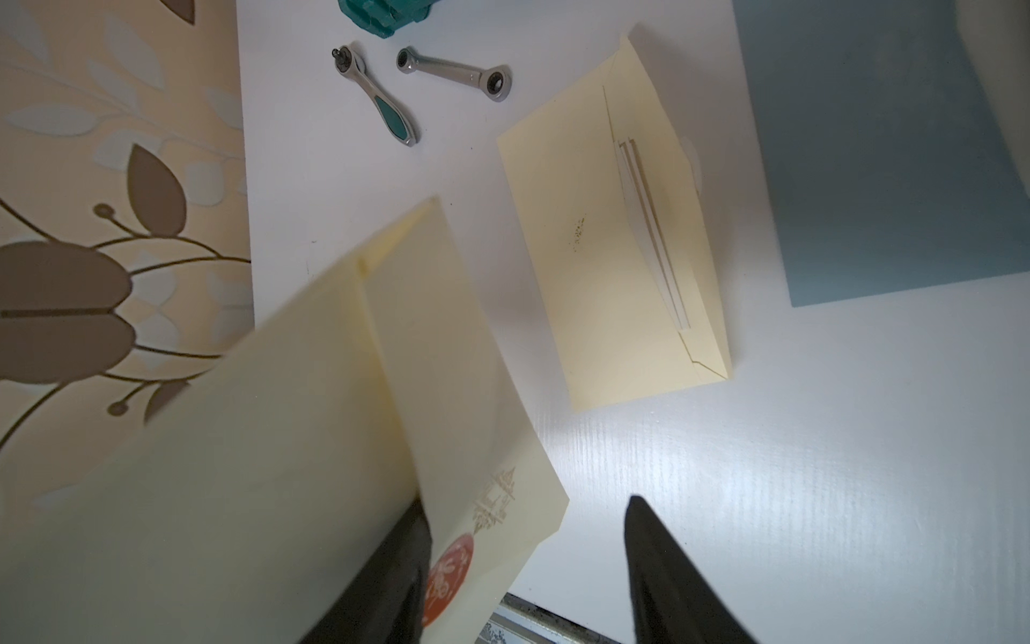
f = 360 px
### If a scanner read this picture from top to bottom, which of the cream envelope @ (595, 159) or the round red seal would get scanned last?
The round red seal.

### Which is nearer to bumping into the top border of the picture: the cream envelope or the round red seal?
The cream envelope.

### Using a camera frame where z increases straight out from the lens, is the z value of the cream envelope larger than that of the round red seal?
Yes.

